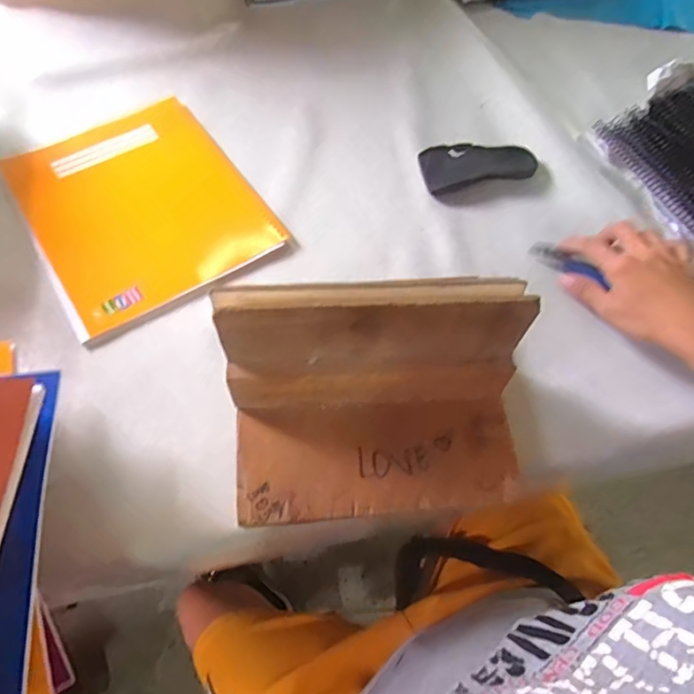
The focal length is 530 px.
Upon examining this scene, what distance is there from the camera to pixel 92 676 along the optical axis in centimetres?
101.1

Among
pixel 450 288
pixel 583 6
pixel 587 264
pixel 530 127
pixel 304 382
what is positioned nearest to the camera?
pixel 450 288

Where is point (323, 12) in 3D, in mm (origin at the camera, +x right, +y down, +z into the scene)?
(-30, -429, 683)

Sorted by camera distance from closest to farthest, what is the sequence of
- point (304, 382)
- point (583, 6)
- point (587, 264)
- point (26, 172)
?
point (304, 382) < point (587, 264) < point (26, 172) < point (583, 6)

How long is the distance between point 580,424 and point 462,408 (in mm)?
113

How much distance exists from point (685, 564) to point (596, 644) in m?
1.119

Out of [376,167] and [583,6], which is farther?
[583,6]

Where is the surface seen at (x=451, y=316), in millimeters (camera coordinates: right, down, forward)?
(67, -20, 345)

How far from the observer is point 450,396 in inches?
16.27

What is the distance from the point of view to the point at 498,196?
1.804ft

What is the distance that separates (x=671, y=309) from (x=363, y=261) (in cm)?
26.0

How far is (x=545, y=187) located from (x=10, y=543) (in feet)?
1.810

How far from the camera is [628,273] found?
0.433m

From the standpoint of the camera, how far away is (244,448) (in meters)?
0.399

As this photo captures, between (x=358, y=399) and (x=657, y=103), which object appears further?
(x=657, y=103)

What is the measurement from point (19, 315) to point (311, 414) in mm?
285

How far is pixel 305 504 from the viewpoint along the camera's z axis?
38.2 cm

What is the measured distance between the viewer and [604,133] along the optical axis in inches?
23.25

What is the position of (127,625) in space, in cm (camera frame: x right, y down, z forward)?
(-44.5, 56.6, 108.2)

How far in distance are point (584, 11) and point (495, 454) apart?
64.7 centimetres

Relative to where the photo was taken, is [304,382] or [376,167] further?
[376,167]

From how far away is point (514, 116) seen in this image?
2.014 feet

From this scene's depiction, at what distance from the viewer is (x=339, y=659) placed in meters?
0.500
